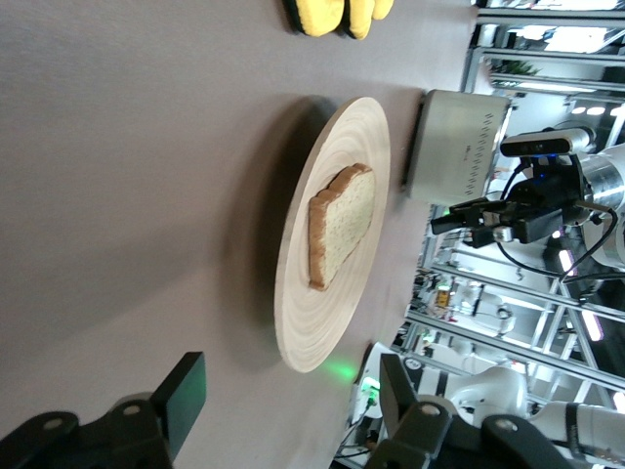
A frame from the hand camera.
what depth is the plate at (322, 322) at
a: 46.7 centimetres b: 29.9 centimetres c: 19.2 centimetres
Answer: a
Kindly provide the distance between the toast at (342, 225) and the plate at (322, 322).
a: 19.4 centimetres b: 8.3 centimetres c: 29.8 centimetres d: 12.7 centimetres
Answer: d
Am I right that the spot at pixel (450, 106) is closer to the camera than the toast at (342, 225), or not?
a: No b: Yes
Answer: a
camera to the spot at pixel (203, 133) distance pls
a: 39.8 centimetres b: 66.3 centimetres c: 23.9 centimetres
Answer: c
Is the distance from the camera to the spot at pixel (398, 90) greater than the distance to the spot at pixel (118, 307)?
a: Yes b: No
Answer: a
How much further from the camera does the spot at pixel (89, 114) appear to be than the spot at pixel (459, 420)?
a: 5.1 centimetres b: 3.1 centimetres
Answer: a
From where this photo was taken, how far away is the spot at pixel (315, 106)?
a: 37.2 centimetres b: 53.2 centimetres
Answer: a
